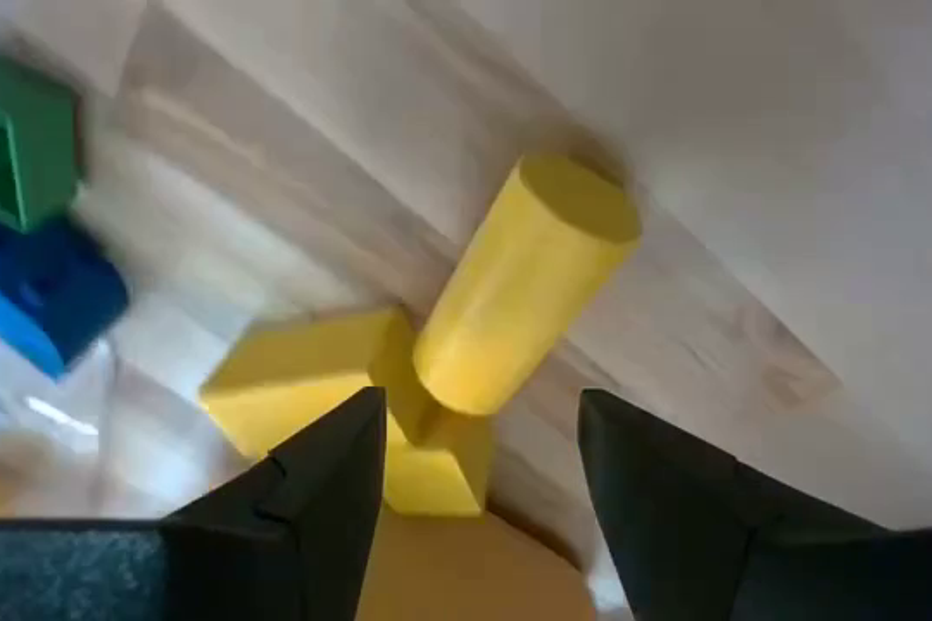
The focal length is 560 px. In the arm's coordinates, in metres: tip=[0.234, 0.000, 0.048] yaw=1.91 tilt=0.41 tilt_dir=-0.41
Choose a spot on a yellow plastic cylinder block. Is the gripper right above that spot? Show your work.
Yellow plastic cylinder block: at (525, 283)
Where the gripper would land: (506, 346)
Gap right in the picture ≈ 0.003 m
Gap up in the picture ≈ 0.018 m
Picture right, in the arm's axes = (cos(yaw), sin(yaw)) = (cos(1.91), sin(1.91)) = (-0.333, 0.943)
Picture up, in the arm's axes = (-sin(yaw), cos(yaw)) = (-0.943, -0.333)
Move = gap right × picture right + gap up × picture up = 0.003 × (-0.333, 0.943) + 0.018 × (-0.943, -0.333) = (-0.018, -0.003) m
Goal = tip + move = (0.234, 0.000) + (-0.018, -0.003) = (0.216, -0.003) m
Distance to move = √((-0.018)² + (-0.003)²) = 0.018 m
Lined up (within 0.02 m)? 0.018 < 0.02, so yes
